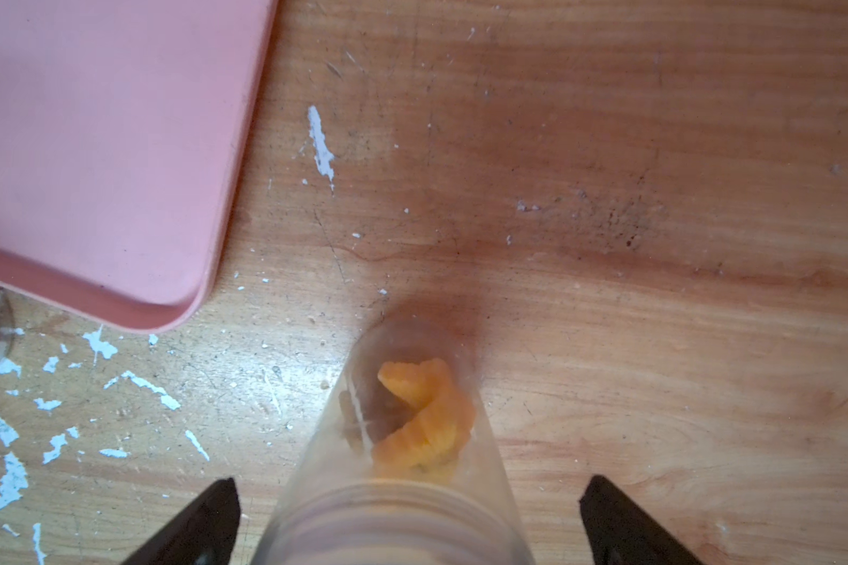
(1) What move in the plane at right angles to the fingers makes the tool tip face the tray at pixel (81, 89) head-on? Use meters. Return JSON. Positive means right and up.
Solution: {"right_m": -0.141, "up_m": 0.092}
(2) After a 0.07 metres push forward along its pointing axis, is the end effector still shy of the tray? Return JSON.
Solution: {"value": true}
